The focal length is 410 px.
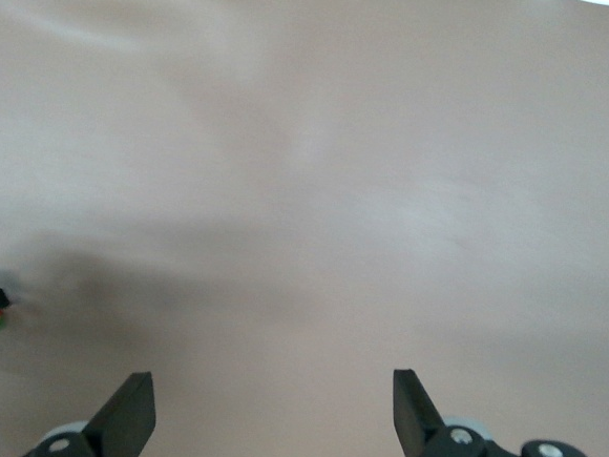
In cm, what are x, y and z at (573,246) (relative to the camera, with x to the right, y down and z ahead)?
(30.0, 2.0, 45.1)

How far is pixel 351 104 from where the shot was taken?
44.6 cm

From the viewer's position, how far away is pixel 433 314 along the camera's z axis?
454 mm

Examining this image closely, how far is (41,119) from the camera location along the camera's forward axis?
44.6 cm

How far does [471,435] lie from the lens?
103 mm

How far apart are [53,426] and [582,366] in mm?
606

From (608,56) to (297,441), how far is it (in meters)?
0.549

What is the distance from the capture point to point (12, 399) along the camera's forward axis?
1.503 ft

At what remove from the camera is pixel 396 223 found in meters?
0.451

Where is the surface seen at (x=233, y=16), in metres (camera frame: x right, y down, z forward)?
(-0.078, -0.233, 0.442)

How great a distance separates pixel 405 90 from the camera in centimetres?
44.6

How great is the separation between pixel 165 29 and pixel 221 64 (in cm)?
7.3

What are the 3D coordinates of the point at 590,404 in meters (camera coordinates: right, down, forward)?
(0.323, 0.199, 0.458)

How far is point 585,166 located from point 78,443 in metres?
0.521

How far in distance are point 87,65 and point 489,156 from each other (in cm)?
45.6

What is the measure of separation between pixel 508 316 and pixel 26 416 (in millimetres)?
560

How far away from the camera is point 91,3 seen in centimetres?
44.2

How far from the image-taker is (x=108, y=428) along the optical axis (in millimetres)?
115
